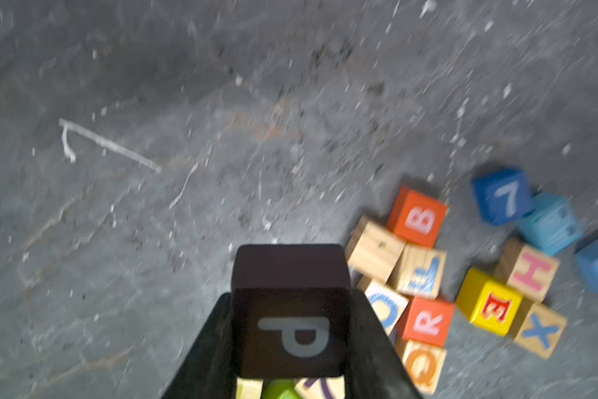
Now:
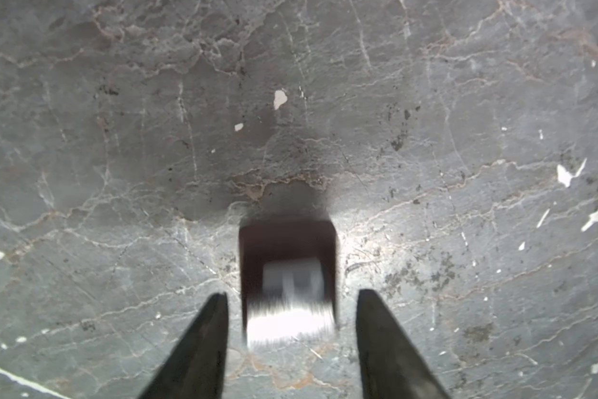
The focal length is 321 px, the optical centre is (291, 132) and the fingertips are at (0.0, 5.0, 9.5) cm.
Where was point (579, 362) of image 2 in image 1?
[448, 107]
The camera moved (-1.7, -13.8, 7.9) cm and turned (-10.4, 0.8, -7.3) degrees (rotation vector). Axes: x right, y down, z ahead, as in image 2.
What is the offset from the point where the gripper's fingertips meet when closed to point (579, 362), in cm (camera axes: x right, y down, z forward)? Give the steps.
In image 1: (448, 107)
Lens distortion: small
Without the rotation = (448, 107) rotated by (10.4, -0.8, 7.3) degrees = (452, 68)
Shift in y = 68 − 362 = -294 px
Pixels from centre = 68 − 132 = -64 px
Depth = (focal length × move down − pixels from centre × move ahead) ÷ shift = (321 × (-13.8) − (-64) × 7.9) ÷ (-294) = (-4429.8 − (-505.6)) ÷ (-294) = -3924.2 ÷ (-294) = 13.3 cm
Right of the camera ≈ 11.9 cm
Down from the camera ≈ 8.9 cm
Offset = (right, down, depth) − fingertips = (11.9, 8.9, 13.3) − (0.0, 5.0, 9.5) = (11.9, 3.9, 3.8) cm
Between the fingers? no
